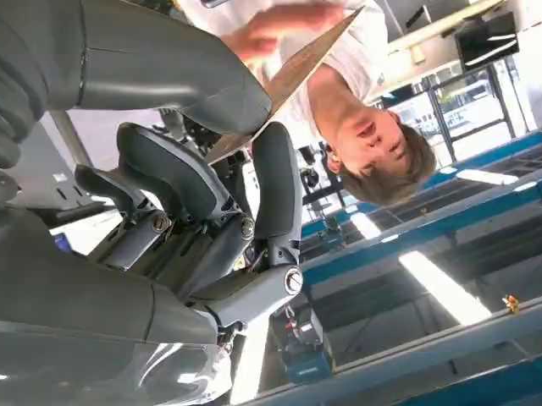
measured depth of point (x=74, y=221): 1.26 m
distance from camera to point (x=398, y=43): 2.45 m
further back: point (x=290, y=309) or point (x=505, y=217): Point (x=505, y=217)
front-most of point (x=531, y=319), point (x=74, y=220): Point (x=74, y=220)
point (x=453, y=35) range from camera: 2.73 m
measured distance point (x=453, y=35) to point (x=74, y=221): 2.83 m
